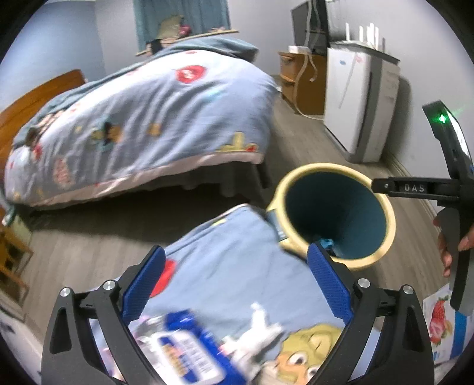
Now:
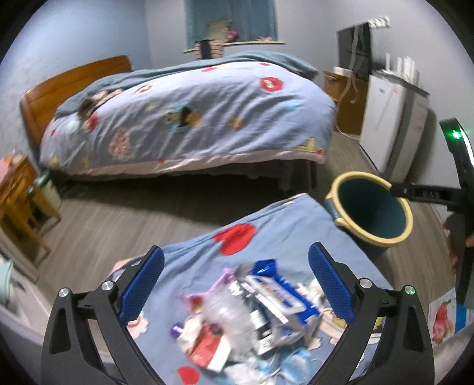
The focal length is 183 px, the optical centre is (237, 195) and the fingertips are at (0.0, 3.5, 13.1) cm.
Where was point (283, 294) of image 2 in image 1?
[191, 361]
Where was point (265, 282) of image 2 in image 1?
[174, 342]
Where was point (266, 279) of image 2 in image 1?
[178, 336]
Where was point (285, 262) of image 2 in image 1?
[211, 307]
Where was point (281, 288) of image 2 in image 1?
[197, 347]
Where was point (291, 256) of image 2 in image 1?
[219, 299]
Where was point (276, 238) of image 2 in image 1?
[200, 274]
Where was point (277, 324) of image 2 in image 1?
out of view
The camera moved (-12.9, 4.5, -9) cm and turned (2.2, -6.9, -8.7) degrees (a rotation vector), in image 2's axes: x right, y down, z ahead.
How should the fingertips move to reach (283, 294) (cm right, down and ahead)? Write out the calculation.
In image 1: (191, 361)
Lens distortion: too large to triangulate
Estimated depth ≈ 23.1 cm
Right of the camera ≈ 6.7 cm
Down from the camera ≈ 14.3 cm
From the fingertips = (right, down, depth) - fingertips = (6.7, 14.3, 23.1) - (0.0, 3.5, 13.1) = (6.7, 10.8, 10.0) cm
Would the fingertips close on that exact spot? no
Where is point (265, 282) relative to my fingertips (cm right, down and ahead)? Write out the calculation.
In image 1: (174, 342)
Lens distortion: too large to triangulate
Estimated depth ≈ 25.7 cm
Right of the camera ≈ 4.4 cm
Down from the camera ≈ 13.4 cm
From the fingertips = (right, down, depth) - fingertips = (4.4, 13.4, 25.7) - (0.0, 3.5, 13.1) = (4.4, 9.9, 12.6) cm
Would the fingertips close on that exact spot? no
